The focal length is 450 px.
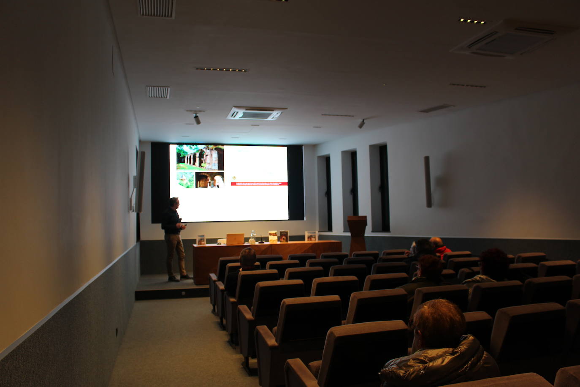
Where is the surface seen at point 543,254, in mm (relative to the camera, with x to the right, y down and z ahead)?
(3526, 854, 6195)

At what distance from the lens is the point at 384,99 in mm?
7824

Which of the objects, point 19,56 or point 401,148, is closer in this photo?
point 19,56

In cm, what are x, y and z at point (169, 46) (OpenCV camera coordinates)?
(-138, -169, 512)

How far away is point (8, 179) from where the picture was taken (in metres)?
1.44

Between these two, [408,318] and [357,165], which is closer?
[408,318]

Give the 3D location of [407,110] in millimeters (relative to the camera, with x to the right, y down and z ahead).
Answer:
(2342, -1650, 8906)

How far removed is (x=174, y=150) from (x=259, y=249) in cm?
417

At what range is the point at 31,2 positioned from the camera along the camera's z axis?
5.60 ft

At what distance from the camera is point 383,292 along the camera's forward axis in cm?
293

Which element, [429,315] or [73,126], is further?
[73,126]

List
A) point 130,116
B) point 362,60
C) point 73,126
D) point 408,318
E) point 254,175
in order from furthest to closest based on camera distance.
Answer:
1. point 254,175
2. point 130,116
3. point 362,60
4. point 408,318
5. point 73,126

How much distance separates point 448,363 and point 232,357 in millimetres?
3363

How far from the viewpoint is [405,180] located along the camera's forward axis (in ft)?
34.1

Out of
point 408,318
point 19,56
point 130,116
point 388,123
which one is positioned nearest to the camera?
point 19,56

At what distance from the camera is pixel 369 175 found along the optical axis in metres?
11.4

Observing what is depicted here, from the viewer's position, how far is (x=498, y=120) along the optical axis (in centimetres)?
830

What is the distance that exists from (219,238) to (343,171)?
3.86 meters

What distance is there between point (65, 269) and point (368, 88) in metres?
5.78

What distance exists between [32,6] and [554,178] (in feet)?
25.8

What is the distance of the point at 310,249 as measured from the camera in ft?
32.2

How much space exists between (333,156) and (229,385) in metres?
9.45

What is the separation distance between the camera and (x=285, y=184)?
12703 millimetres
